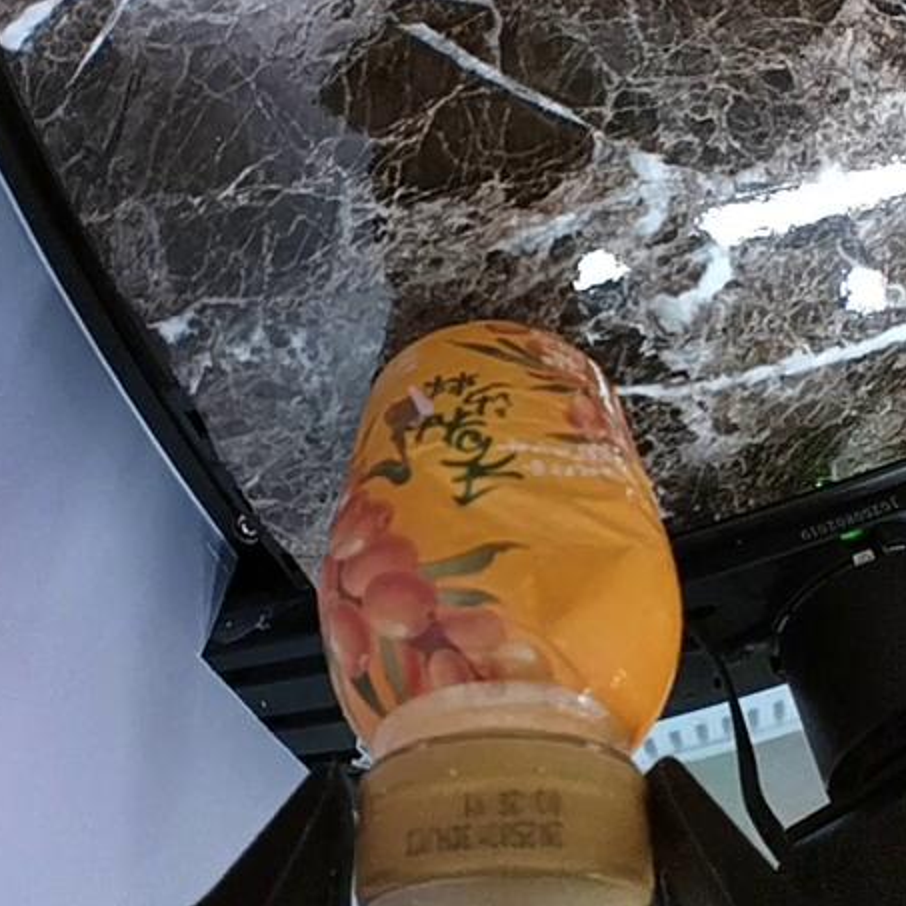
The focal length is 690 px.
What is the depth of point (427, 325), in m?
0.16
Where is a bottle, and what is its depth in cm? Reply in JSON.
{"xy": [501, 589], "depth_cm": 9.1}
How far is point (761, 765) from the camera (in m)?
0.27
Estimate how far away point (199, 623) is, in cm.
22.7
